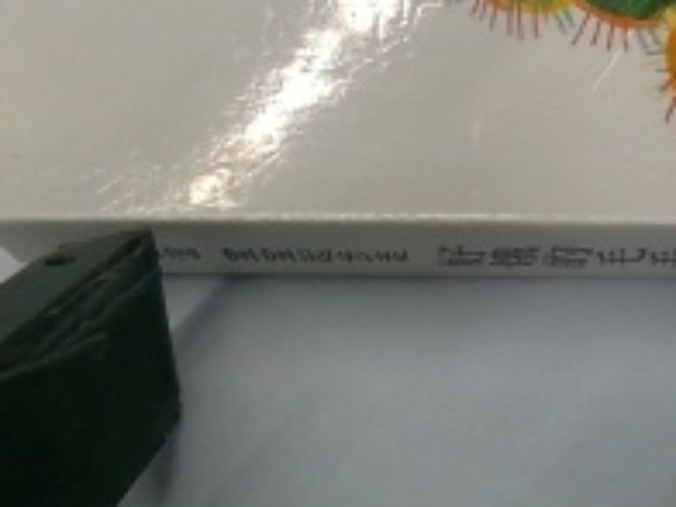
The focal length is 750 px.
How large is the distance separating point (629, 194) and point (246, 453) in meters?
0.055

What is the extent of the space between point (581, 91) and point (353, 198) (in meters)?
0.030

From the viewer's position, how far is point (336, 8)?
0.311ft

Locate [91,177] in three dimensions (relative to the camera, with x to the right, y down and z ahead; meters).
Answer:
(-0.026, -0.008, 0.090)

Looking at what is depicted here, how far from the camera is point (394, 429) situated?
0.302 ft

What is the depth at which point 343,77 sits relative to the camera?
93mm

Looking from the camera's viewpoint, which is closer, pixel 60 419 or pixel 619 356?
pixel 60 419

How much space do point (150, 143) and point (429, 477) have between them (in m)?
0.051

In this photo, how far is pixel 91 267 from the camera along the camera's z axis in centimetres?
7.9

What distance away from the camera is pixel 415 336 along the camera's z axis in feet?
0.316

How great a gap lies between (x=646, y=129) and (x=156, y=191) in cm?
5.6

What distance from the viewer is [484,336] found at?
0.094m

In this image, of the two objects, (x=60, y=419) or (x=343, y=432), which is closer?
(x=60, y=419)

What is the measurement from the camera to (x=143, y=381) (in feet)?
0.269

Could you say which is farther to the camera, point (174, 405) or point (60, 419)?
point (174, 405)

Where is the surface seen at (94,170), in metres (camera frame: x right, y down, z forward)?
(-0.026, -0.009, 0.090)

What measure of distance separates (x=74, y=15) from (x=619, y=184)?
2.71 inches

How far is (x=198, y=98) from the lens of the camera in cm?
9.4

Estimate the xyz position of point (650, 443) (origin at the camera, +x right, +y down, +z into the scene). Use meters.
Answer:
(0.038, 0.023, 0.085)

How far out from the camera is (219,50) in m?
0.094
